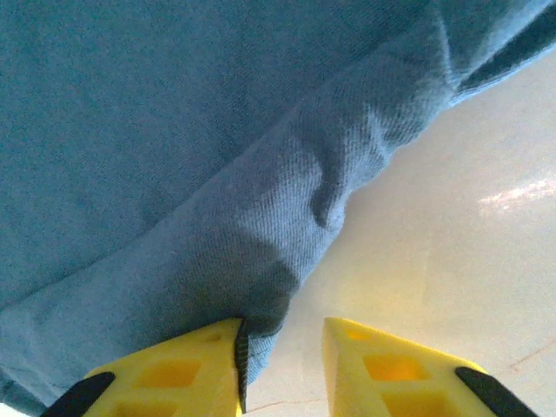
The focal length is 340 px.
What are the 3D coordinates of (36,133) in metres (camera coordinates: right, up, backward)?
(-0.074, 0.023, -0.103)

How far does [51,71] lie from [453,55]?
0.337 ft

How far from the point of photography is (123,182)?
98 millimetres

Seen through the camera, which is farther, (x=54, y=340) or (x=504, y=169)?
(x=54, y=340)

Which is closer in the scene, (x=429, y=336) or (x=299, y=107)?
(x=299, y=107)

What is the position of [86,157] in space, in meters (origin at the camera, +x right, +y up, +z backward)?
(-0.057, 0.015, -0.100)

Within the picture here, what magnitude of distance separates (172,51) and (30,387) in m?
0.144

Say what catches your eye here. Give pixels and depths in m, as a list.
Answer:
- shirt (175, 156): 0.091 m

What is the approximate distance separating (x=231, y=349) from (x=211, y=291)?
0.019 metres

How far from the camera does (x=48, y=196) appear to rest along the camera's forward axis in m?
0.111

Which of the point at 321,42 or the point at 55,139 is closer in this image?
the point at 321,42

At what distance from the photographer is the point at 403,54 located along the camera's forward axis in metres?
0.067

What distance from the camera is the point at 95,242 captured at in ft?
0.362

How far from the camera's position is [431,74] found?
0.066 m

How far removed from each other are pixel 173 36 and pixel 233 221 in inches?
1.85

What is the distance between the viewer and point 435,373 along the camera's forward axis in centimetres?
6.2

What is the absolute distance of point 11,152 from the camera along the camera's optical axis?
4.27 inches

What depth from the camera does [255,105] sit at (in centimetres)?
8.1
